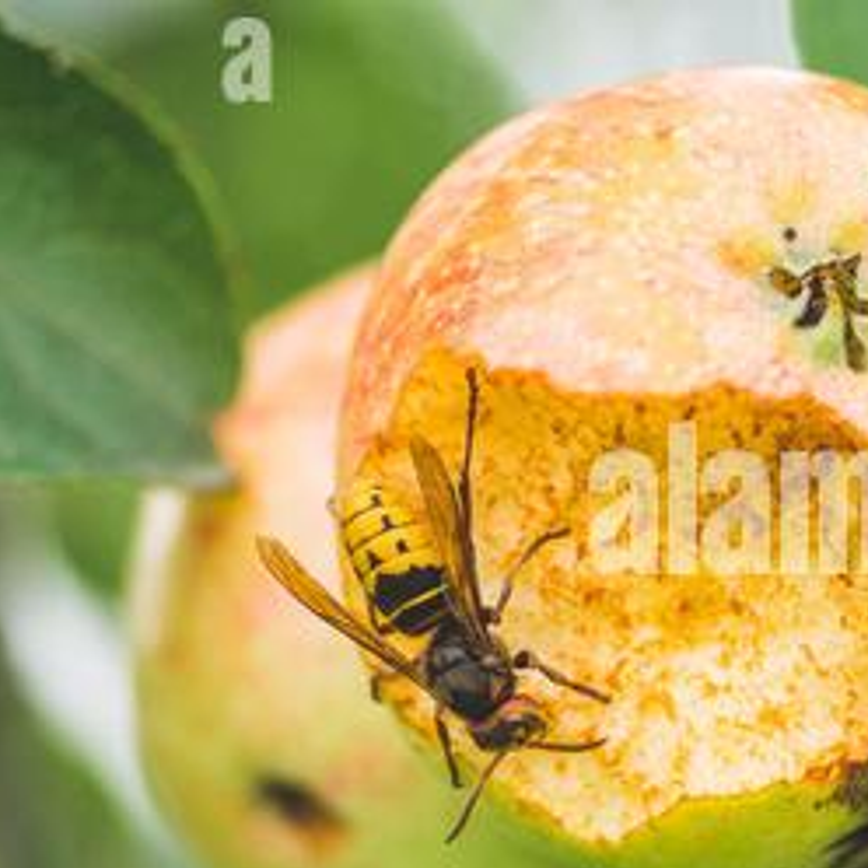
[request] What's the distance from my viewpoint to the apple near (764, 470)?
(1) 57 cm
(2) 113 cm
(3) 29 cm
(4) 15 cm
[reply] 3
[request] need distance the apple near (764, 470) to the small insect near (435, 610)
(1) 3 cm
(2) 1 cm
[reply] 1
